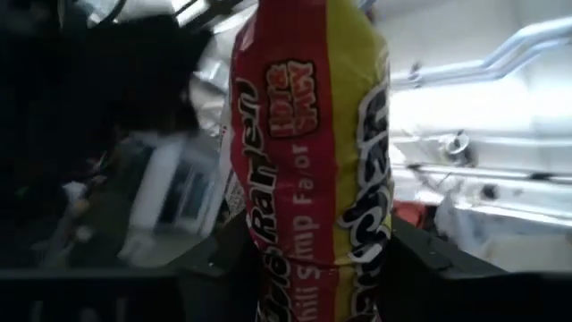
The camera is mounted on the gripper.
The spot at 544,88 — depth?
Depth: 251.7 cm.
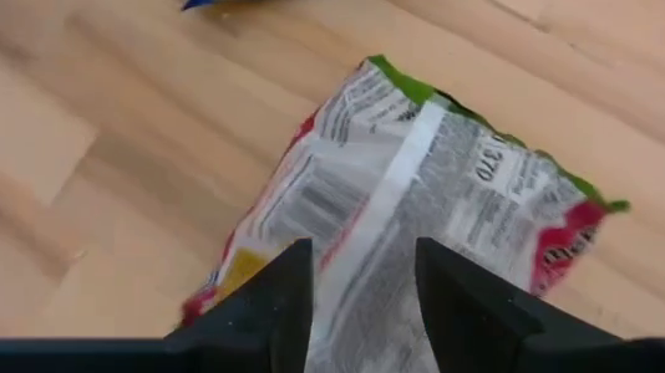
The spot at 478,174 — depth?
Depth: 12.7 cm.
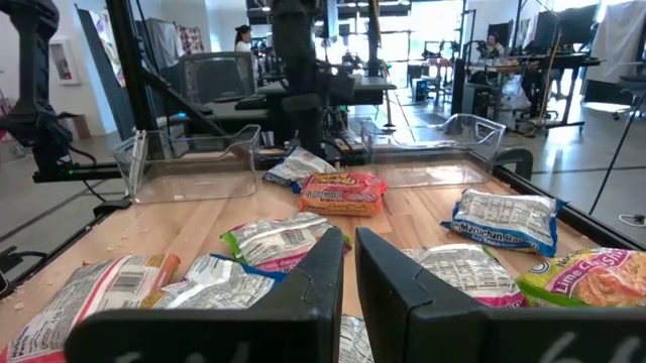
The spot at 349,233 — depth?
Depth: 47.5 cm.
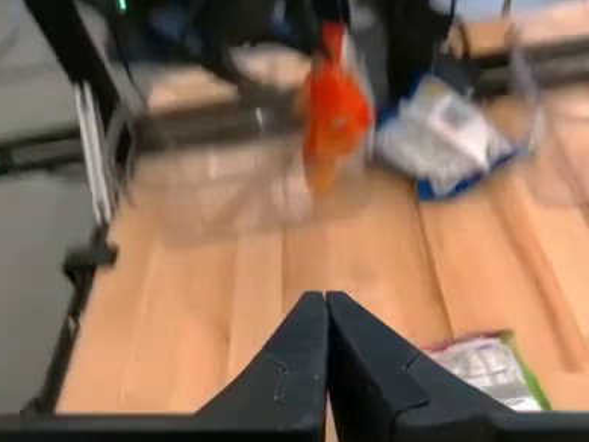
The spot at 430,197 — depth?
Depth: 48.7 cm.
